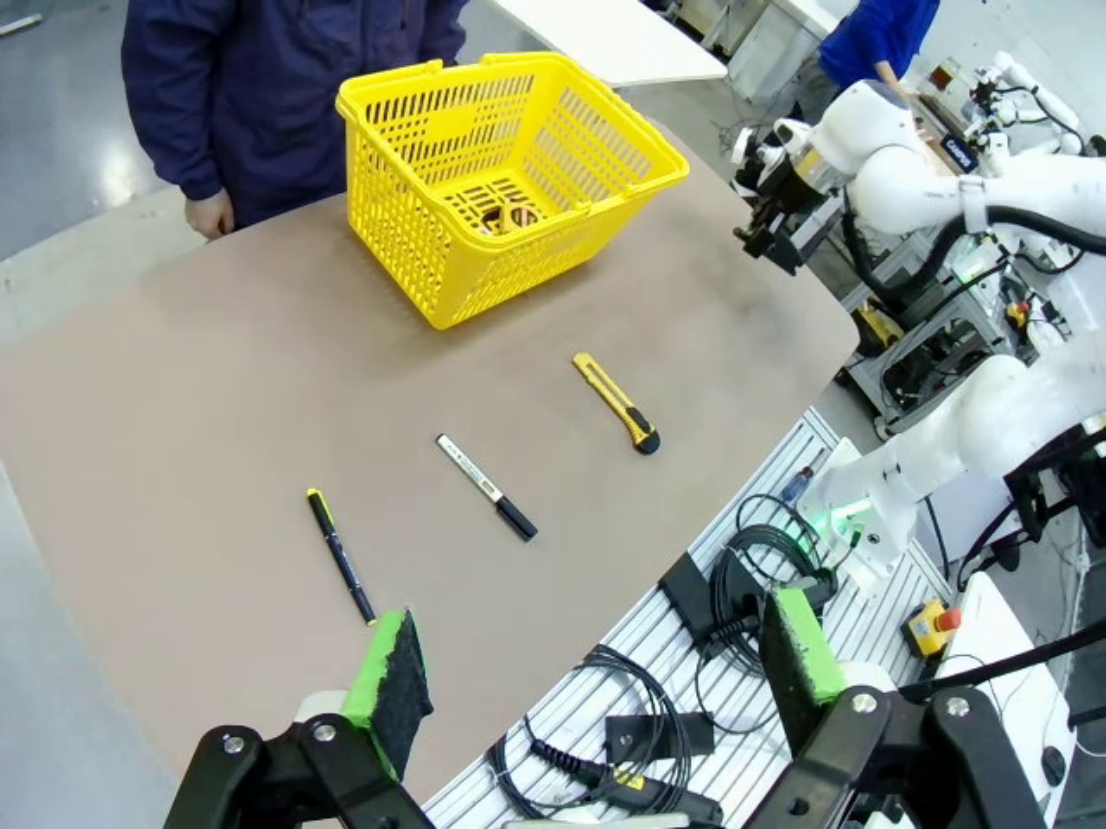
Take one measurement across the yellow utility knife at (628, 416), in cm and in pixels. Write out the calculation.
Real span ≈ 14.3 cm
Edges: (583, 353), (654, 451)
Apparent span = √((654 - 583)² + (451 - 353)²) = 121 px
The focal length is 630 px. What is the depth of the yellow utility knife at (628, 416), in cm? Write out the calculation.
Distance = focal length × real span / apparent span = 630 × 14.3 / 121 = 74.5 cm
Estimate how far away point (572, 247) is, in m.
0.71
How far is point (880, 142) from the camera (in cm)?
64.5
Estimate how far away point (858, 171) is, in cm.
67.3
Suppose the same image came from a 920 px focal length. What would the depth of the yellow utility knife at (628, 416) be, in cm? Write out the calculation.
Distance = focal length × real span / apparent span = 920 × 14.3 / 121 = 108.7 cm
